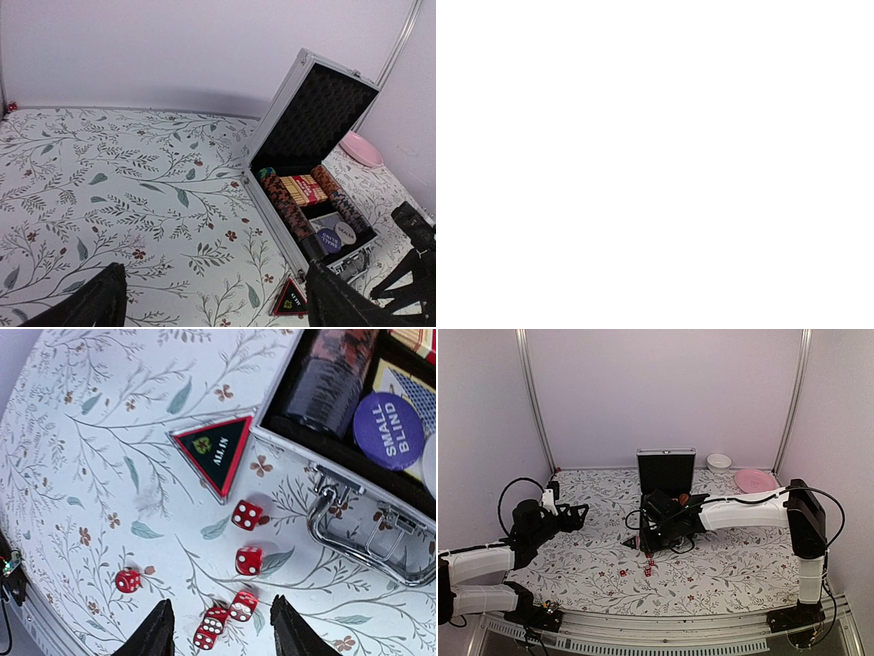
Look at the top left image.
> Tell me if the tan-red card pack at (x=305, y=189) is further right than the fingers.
Yes.
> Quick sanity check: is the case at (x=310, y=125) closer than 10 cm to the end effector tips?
No.
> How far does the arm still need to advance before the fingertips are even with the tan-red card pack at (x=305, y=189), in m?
Close to 0.28 m.
